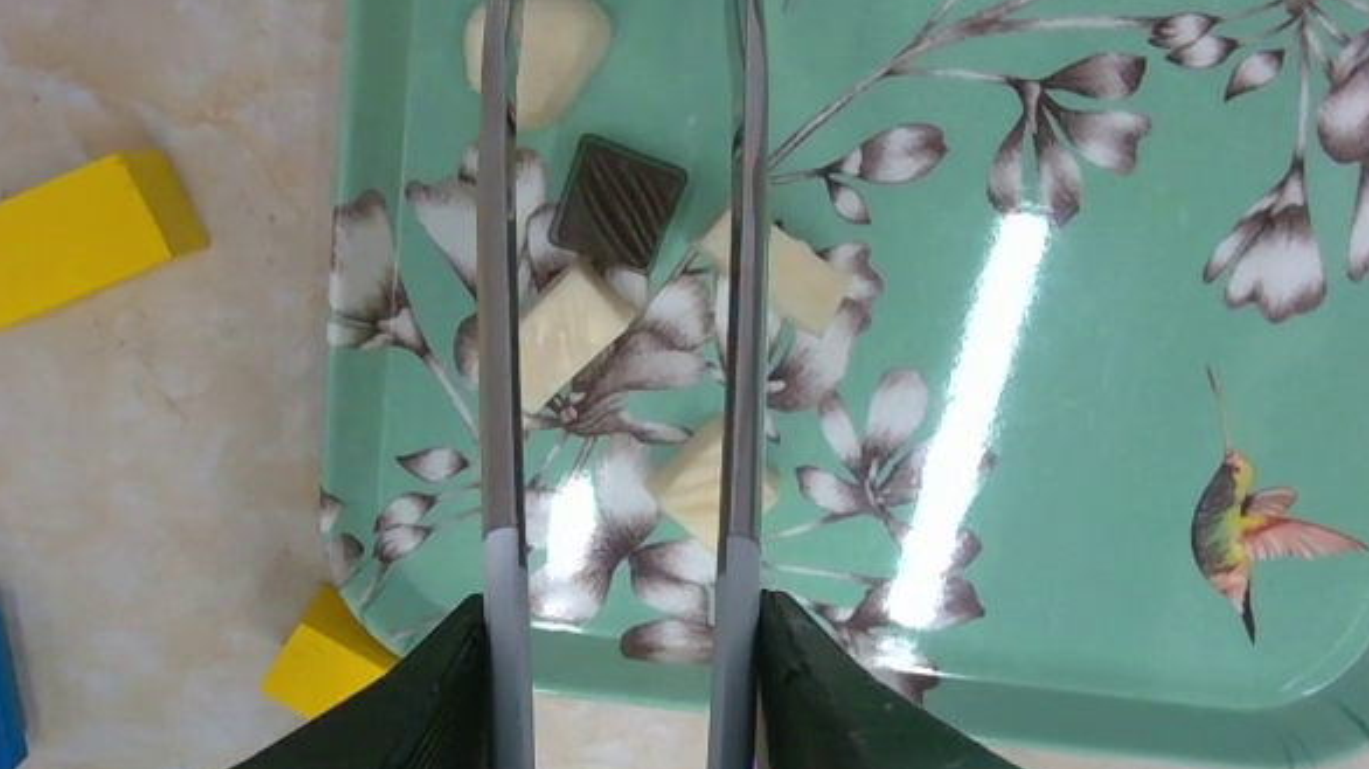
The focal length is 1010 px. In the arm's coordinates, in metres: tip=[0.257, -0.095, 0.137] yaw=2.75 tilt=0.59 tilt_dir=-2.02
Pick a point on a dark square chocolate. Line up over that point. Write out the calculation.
Dark square chocolate: pixel (620, 199)
Spot straight below the gripper: (608, 436)
Offset right in the image ≈ 0.002 m
Offset up in the image ≈ 0.059 m
Image right, in the arm's axes = (cos(yaw), sin(yaw)) = (cos(2.75), sin(2.75)) = (-0.924, 0.382)
Image up, in the arm's axes = (-sin(yaw), cos(yaw)) = (-0.382, -0.924)
Move = offset right × image right + offset up × image up = 0.002 × (-0.924, 0.382) + 0.059 × (-0.382, -0.924) = (-0.024, -0.054) m
Target = tip + move = (0.257, -0.095) + (-0.024, -0.054) = (0.233, -0.149) m
Length of the move = √((-0.024)² + (-0.054)²) = 0.059 m
Lined up before the move (within 0.02 m)? 0.059 ≥ 0.02, so no
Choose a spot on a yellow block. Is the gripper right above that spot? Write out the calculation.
Yellow block: pixel (103, 223)
Spot straight below the gripper: (608, 436)
Offset right in the image ≈ -0.113 m
Offset up in the image ≈ 0.054 m
Image right, in the arm's axes = (cos(yaw), sin(yaw)) = (cos(2.75), sin(2.75)) = (-0.924, 0.382)
Image up, in the arm's axes = (-sin(yaw), cos(yaw)) = (-0.382, -0.924)
Move = offset right × image right + offset up × image up = -0.113 × (-0.924, 0.382) + 0.054 × (-0.382, -0.924) = (0.084, -0.093) m
Target = tip + move = (0.257, -0.095) + (0.084, -0.093) = (0.341, -0.188) m
Length of the move = √(0.084² + (-0.093)²) = 0.125 m
Lined up (within 0.02 m)? 0.125 ≥ 0.02, so no
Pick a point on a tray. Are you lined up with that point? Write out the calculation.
Tray: pixel (1183, 160)
Spot straight below the gripper: (608, 436)
Offset right in the image ≈ 0.140 m
Offset up in the image ≈ 0.071 m
Image right, in the arm's axes = (cos(yaw), sin(yaw)) = (cos(2.75), sin(2.75)) = (-0.924, 0.382)
Image up, in the arm's axes = (-sin(yaw), cos(yaw)) = (-0.382, -0.924)
Move = offset right × image right + offset up × image up = 0.140 × (-0.924, 0.382) + 0.071 × (-0.382, -0.924) = (-0.156, -0.012) m
Target = tip + move = (0.257, -0.095) + (-0.156, -0.012) = (0.101, -0.107) m
Length of the move = √((-0.156)² + (-0.012)²) = 0.156 m
Lined up (within 0.02 m)? 0.156 ≥ 0.02, so no
